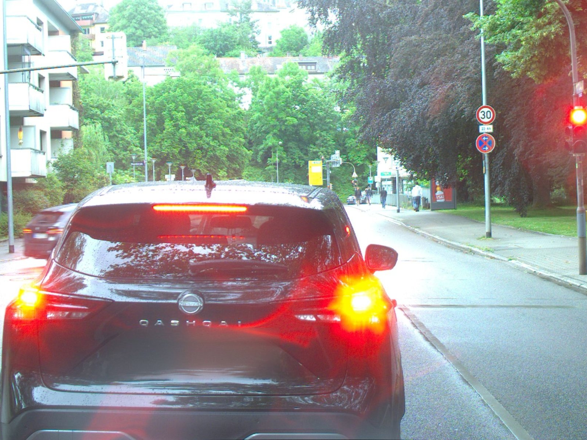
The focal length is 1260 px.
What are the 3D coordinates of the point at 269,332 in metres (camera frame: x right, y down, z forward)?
(-0.10, 0.46, 5.17)

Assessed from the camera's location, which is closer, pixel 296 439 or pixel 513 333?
pixel 296 439

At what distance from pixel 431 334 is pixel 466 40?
36.5 meters

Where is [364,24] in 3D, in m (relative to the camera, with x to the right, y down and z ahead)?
(3.76, -10.37, 66.89)

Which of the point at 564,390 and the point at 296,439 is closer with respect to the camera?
the point at 296,439

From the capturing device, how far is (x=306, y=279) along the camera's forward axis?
16.9ft

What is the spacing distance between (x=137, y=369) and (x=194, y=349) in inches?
9.6

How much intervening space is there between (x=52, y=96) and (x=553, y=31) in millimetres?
30372

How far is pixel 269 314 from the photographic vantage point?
519 cm

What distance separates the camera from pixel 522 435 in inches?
321

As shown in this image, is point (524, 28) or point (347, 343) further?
point (524, 28)

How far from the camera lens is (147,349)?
5.15 metres

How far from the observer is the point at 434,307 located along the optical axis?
17.5 m

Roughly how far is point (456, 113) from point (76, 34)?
24.1 m

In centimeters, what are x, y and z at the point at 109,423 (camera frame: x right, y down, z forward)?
(-75, 83, 515)

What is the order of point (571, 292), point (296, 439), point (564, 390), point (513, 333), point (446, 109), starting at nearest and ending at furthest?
point (296, 439)
point (564, 390)
point (513, 333)
point (571, 292)
point (446, 109)

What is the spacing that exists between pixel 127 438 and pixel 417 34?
2093 inches

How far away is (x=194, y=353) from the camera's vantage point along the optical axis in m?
5.12

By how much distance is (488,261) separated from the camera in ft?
94.6

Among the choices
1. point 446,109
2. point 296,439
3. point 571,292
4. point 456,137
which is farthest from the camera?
point 456,137

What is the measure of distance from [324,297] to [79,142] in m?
64.0

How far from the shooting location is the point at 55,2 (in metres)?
64.8

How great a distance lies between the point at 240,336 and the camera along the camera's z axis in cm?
512
